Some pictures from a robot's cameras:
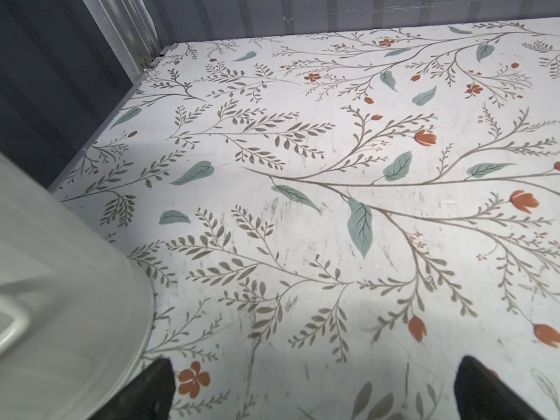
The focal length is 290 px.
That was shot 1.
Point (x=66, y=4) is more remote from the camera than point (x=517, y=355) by twenty-three centimetres.
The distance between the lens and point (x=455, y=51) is twenty-six centimetres.
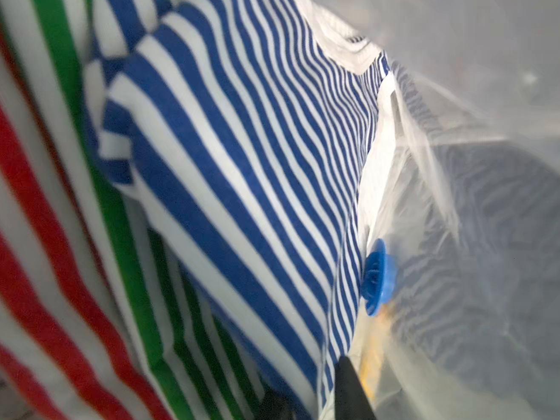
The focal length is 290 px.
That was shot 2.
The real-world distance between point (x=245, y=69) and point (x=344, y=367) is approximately nine centimetres.
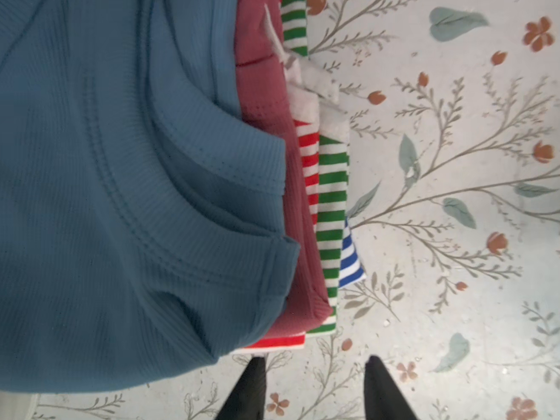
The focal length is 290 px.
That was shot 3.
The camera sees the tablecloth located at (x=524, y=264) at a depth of fifteen centimetres.
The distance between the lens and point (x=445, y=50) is fifteen centimetres.
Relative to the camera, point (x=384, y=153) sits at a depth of sixteen centimetres.
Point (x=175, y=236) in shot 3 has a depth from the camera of ten centimetres.
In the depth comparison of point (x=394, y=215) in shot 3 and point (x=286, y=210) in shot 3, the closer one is point (x=286, y=210) in shot 3.
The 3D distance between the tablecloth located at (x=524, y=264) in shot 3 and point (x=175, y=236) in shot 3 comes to eighteen centimetres.
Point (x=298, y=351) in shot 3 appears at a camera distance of eighteen centimetres.
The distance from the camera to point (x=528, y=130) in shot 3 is fourteen centimetres.
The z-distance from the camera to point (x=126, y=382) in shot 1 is fourteen centimetres.
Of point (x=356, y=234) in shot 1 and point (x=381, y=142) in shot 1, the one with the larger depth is point (x=381, y=142) in shot 1.
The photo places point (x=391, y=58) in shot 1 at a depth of twenty-seven centimetres.
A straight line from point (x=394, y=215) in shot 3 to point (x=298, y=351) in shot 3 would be ten centimetres long.
